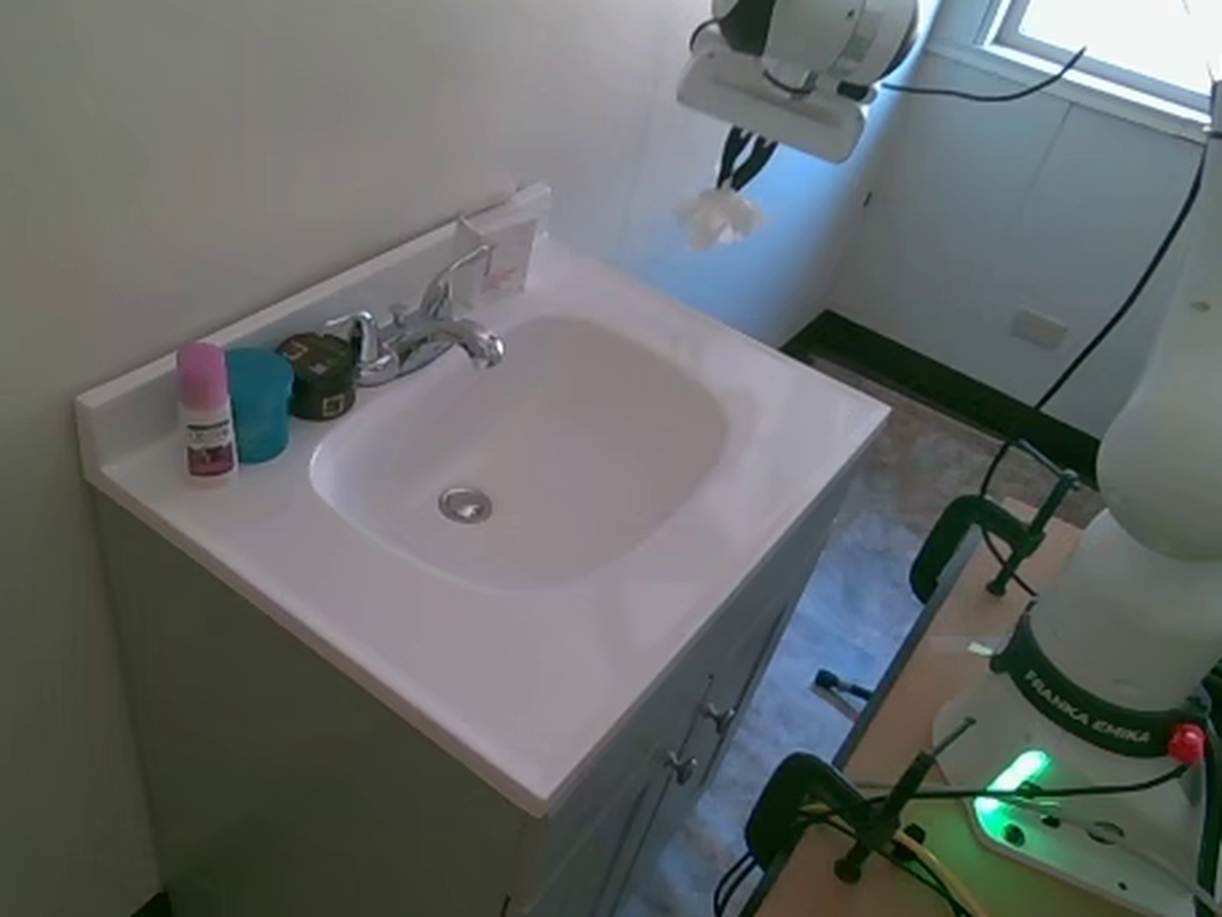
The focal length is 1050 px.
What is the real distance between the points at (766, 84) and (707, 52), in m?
0.067
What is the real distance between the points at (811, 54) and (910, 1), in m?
0.088
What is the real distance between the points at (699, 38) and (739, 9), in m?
0.183
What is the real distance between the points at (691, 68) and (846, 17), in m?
0.211
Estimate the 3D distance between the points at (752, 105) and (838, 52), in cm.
18.5
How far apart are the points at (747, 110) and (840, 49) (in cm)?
19.3
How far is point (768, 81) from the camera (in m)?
1.046
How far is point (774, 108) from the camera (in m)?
1.076
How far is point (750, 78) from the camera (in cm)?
106.0
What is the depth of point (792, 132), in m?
1.092
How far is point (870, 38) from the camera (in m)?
0.889
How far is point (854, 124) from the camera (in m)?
1.066
